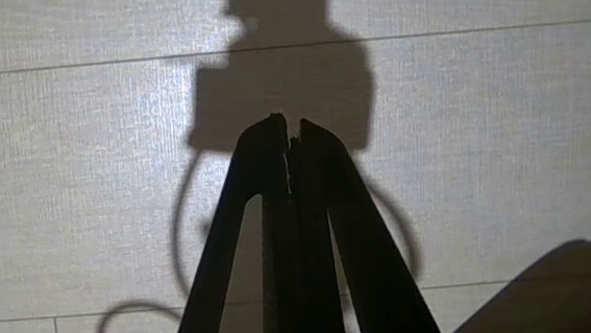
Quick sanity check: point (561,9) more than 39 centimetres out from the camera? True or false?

True.

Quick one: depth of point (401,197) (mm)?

About 549 millimetres from the camera.

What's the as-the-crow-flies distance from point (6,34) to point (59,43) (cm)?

My estimate is 4.2 centimetres.

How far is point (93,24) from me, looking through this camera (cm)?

Roughly 50.9 centimetres from the viewpoint.

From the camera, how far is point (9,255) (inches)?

21.0 inches, roughly.

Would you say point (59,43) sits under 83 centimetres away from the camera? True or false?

True.

